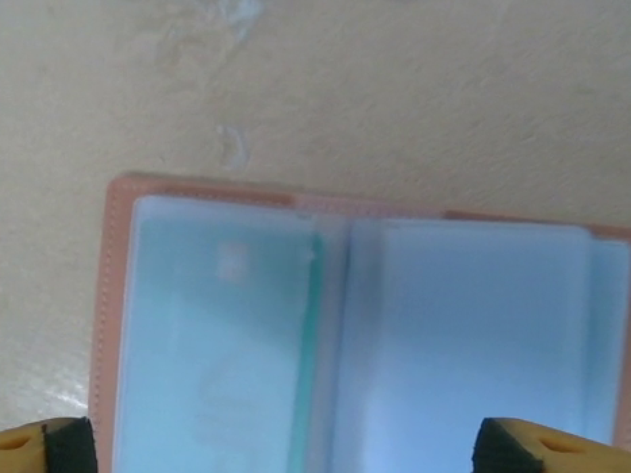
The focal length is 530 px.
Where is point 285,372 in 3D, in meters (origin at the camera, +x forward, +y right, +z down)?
(0.152, -0.009, 0.039)

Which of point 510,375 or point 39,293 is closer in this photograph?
point 510,375

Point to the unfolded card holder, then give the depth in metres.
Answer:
[104, 337], 0.165 metres

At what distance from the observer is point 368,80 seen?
15.7cm

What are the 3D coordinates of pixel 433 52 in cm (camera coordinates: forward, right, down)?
(15.6, 3.3, -5.3)

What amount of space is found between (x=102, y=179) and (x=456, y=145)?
4.28 inches

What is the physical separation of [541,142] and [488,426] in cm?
9.2

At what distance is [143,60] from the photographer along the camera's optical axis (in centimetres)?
16.4

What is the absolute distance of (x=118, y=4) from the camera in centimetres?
16.4

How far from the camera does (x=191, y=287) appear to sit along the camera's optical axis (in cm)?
15.4

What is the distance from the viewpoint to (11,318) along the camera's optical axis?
0.169 meters

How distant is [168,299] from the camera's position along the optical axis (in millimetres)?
156

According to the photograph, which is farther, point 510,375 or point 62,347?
point 62,347

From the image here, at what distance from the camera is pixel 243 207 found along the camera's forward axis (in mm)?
155

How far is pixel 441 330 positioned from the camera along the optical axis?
0.146 meters

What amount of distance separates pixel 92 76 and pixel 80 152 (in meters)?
0.024

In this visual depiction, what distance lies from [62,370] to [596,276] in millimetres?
162
